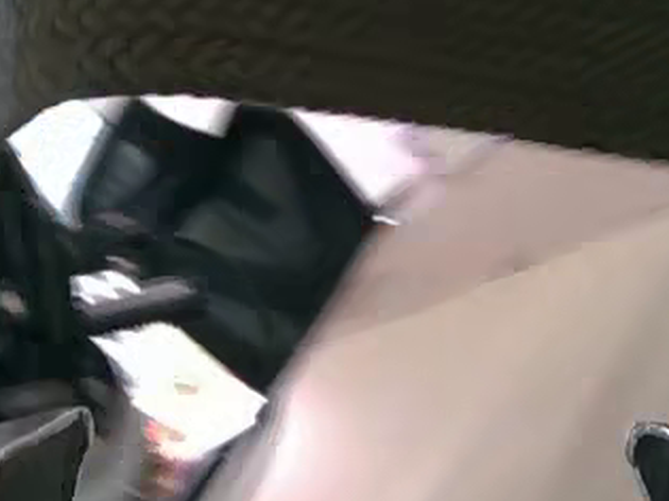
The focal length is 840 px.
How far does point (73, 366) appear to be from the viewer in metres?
0.23

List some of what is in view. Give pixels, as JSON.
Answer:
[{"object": "strap", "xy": [481, 24]}]

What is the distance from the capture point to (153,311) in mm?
261

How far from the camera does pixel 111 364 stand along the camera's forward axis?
24.6 cm

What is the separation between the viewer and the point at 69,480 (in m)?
0.10
